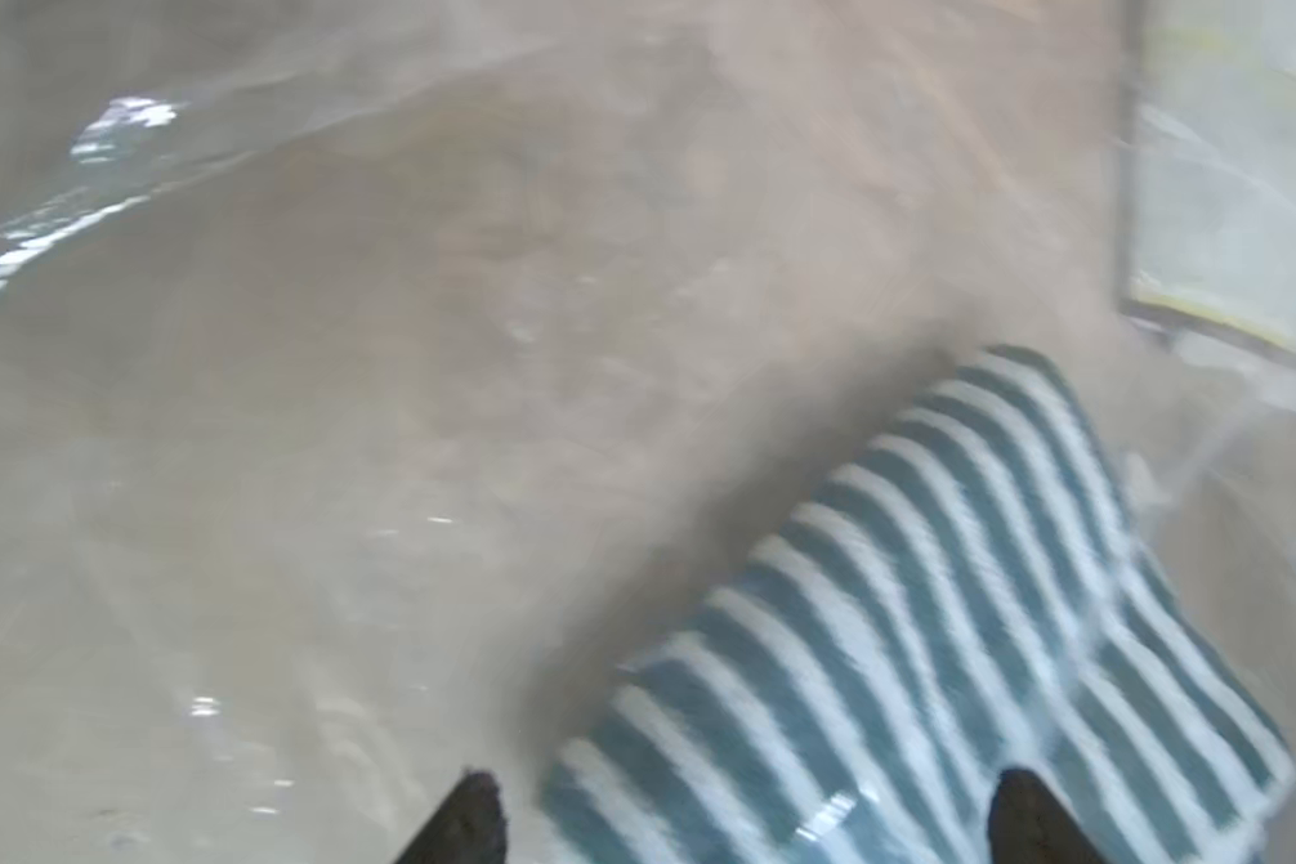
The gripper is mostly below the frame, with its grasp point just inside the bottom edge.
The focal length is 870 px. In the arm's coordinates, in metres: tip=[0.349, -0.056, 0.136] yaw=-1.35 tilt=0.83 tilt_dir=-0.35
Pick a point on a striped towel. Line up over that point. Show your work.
Striped towel: at (944, 632)
Spot straight below the gripper: (481, 662)
Gap right in the picture ~ 0.114 m
Gap up in the picture ~ 0.002 m
Picture right, in the arm's axes = (cos(yaw), sin(yaw)) = (cos(-1.35), sin(-1.35)) = (0.219, -0.976)
Picture up, in the arm's axes = (-sin(yaw), cos(yaw)) = (0.976, 0.219)
Move = gap right * picture right + gap up * picture up = 0.114 * (0.219, -0.976) + 0.002 * (0.976, 0.219) = (0.027, -0.111) m
Target = tip + move = (0.349, -0.056) + (0.027, -0.111) = (0.376, -0.167) m
Distance to move = sqrt(0.027**2 + (-0.111)**2) = 0.114 m
Lined up already (within 0.02 m)? 0.114 >= 0.02, so no
